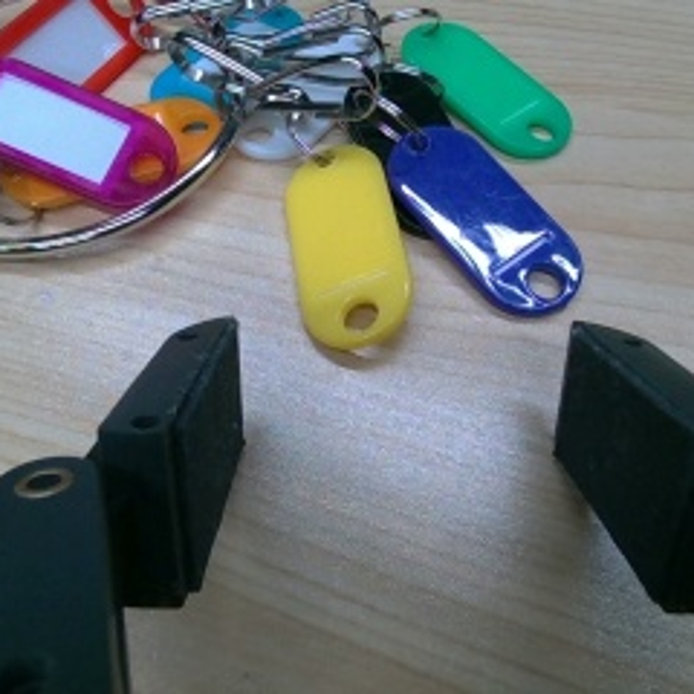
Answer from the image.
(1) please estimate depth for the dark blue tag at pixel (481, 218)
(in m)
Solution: 0.125 m
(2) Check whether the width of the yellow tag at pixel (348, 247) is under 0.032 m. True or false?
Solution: true
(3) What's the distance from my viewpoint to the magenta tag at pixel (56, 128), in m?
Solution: 0.128 m
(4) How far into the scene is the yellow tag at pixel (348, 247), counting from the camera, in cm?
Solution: 12.0 cm
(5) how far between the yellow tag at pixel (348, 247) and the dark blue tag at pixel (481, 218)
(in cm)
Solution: 2.8 cm
